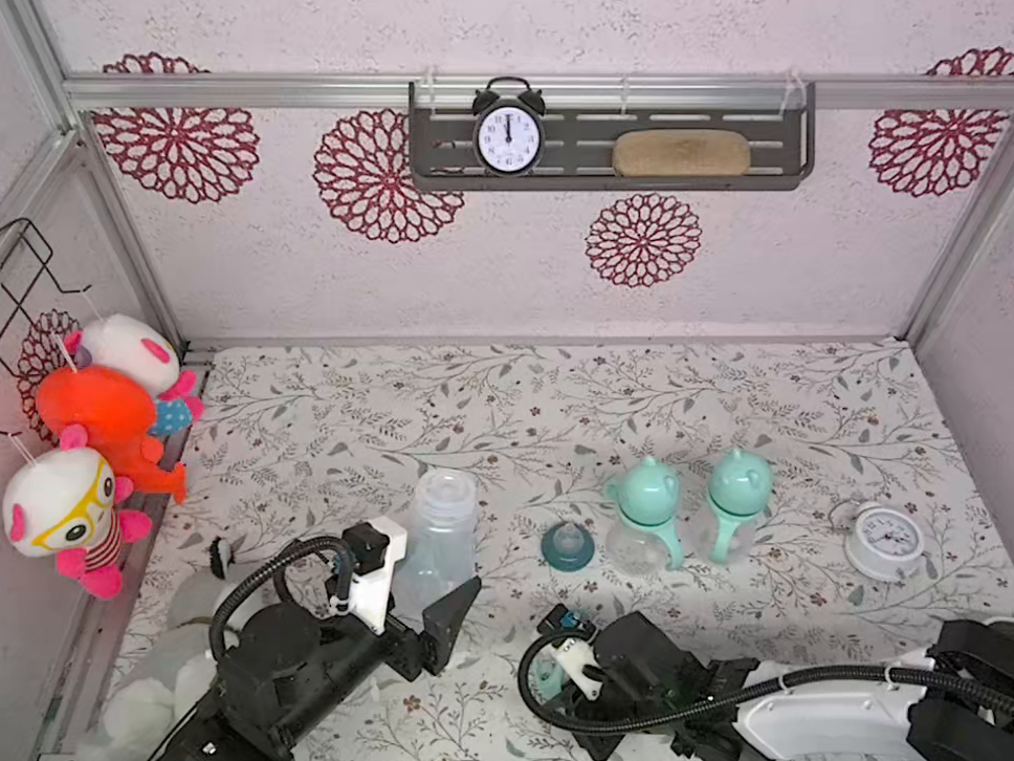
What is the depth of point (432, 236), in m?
1.138
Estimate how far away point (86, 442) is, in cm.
86.5
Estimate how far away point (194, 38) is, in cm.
90.9
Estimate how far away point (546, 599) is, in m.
0.966
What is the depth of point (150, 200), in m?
1.075
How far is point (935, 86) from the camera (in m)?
0.951
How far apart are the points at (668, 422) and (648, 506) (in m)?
0.309
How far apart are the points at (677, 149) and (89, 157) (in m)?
0.734
